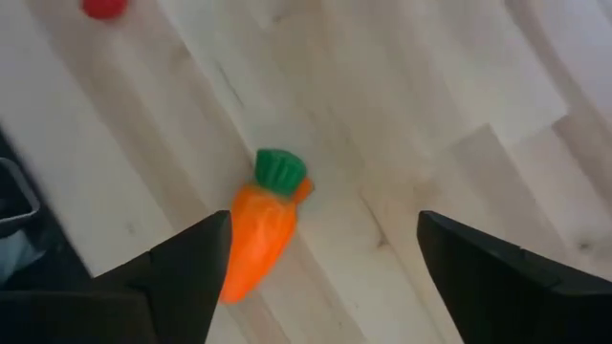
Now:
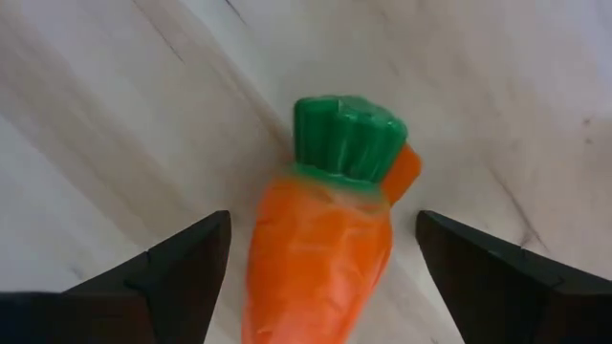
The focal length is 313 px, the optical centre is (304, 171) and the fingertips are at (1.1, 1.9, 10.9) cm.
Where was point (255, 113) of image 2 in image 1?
[240, 149]
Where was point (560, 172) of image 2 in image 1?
[401, 206]
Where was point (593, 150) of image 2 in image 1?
[418, 195]
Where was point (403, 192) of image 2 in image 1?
[303, 198]
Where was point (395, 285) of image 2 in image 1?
[303, 255]
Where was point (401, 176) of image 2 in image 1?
[302, 190]
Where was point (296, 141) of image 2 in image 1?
[255, 165]
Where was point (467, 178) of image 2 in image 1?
[347, 200]
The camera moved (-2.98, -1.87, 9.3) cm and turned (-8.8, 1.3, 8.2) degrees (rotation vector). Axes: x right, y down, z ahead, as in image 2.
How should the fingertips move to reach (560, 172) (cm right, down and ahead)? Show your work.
Match in image 1: (401, 206)
Lens distortion: small
Without the rotation = (401, 206) rotated by (8.8, -1.3, -8.2) degrees = (394, 144)
Shift in x = 394 - 560 = -166 px
Pixels from centre = 394 - 304 = 90 px
Depth = (focal length * move right - pixels from centre * move ahead) / shift = (313 * (-2.98) - 90 * 9.3) / (-166) = (-932.74 - 837) / (-166) = -1769.74 / (-166) = 10.7 cm
Right of the camera ~ 8.9 cm
Down from the camera ~ 0.0 cm
Offset = (right, down, depth) - fingertips = (8.9, 0.0, 10.7) - (1.1, 1.9, 10.9) = (7.8, -1.9, -0.2) cm
Would the fingertips close on that exact spot? no
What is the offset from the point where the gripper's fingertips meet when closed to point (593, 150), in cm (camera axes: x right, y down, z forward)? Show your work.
Match in image 1: (418, 195)
Lens distortion: small
Without the rotation = (418, 195) rotated by (8.8, -1.3, -8.2) degrees = (409, 131)
Shift in x = 409 - 593 = -184 px
Pixels from centre = 409 - 304 = 105 px
Depth = (focal length * move right - pixels from centre * move ahead) / shift = (313 * (-2.98) - 105 * 9.3) / (-184) = (-932.74 - 976.5) / (-184) = -1909.24 / (-184) = 10.4 cm
Right of the camera = (x - centre x) * depth / focal length = (593 - 304) * 10.4 / 313 = 9.6 cm
Down from the camera = (y - centre y) * depth / focal length = (150 - 171) * 10.4 / 313 = -0.7 cm
Offset = (right, down, depth) - fingertips = (9.6, -0.7, 10.4) - (1.1, 1.9, 10.9) = (8.5, -2.6, -0.5) cm
Would the fingertips close on that exact spot? no
